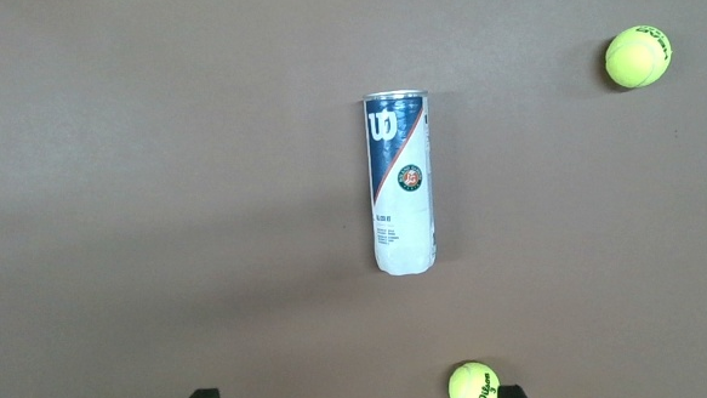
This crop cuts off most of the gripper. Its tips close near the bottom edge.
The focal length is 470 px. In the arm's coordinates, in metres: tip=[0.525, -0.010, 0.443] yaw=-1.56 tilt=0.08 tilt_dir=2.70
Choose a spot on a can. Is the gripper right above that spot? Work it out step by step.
Can: pixel (394, 114)
Going straight down, the gripper lands at: (390, 212)
Gap right in the picture ≈ 0.007 m
Gap up in the picture ≈ 0.107 m
Picture right, in the arm's axes = (cos(yaw), sin(yaw)) = (cos(-1.56), sin(-1.56)) = (0.011, -1.000)
Picture up, in the arm's axes = (-sin(yaw), cos(yaw)) = (1.000, 0.011)
Move = gap right × picture right + gap up × picture up = 0.007 × (0.011, -1.000) + 0.107 × (1.000, 0.011) = (0.107, -0.006) m
Goal = tip + move = (0.525, -0.010) + (0.107, -0.006) = (0.632, -0.016) m
Distance to move = √(0.107² + (-0.006)²) = 0.107 m
Lined up (within 0.02 m)? 0.107 ≥ 0.02, so no
